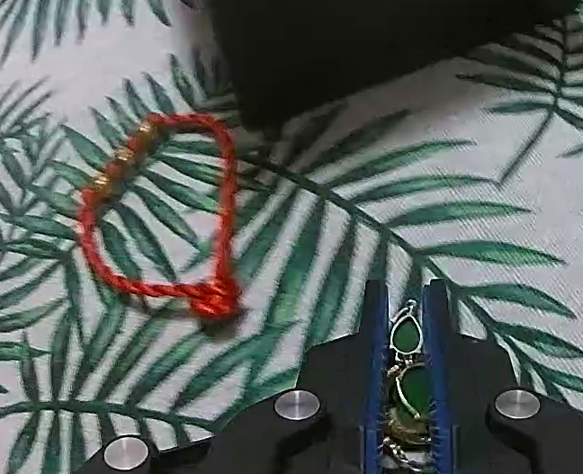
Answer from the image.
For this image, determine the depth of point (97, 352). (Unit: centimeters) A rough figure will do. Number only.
14

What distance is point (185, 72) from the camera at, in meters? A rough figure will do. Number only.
0.19

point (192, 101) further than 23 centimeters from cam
no

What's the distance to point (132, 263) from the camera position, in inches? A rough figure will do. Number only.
6

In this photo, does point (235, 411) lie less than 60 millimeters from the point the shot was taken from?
no

